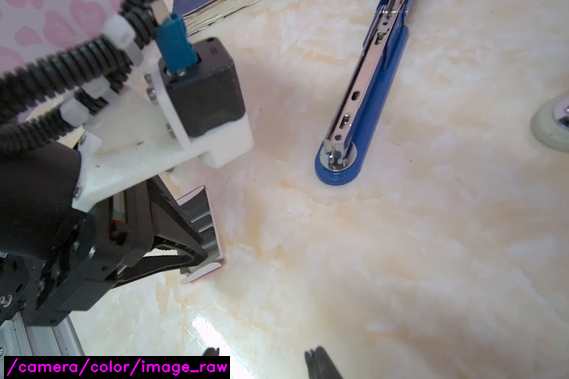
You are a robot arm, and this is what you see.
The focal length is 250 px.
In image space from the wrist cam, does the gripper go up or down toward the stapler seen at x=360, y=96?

Move up in the image.

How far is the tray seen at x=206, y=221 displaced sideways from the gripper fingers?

About 4.8 cm left.

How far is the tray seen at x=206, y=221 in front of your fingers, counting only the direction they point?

14.1 cm ahead.

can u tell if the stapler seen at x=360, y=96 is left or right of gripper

Pretty sure it's right.

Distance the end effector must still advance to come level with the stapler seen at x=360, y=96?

I'd say 15.1 cm.

